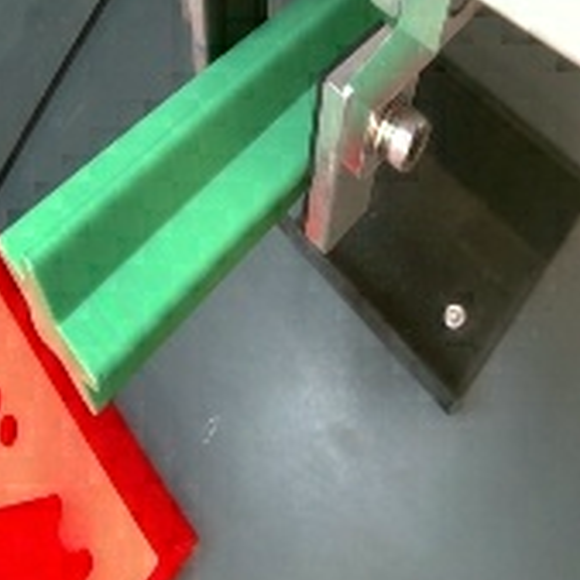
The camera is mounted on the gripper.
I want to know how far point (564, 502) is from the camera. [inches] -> 11.0in
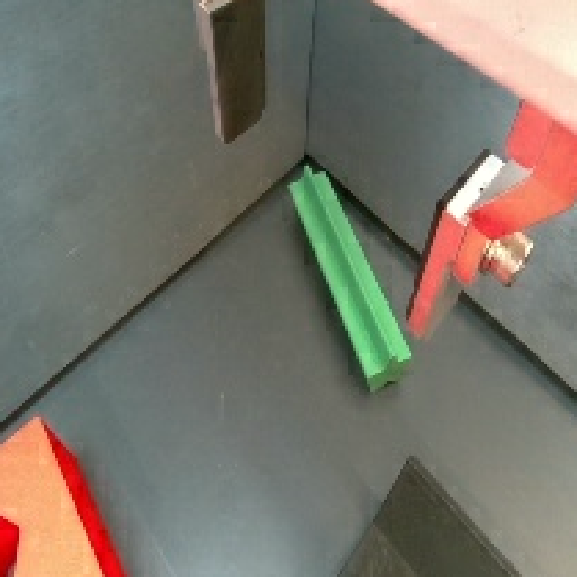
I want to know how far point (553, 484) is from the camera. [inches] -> 10.9in
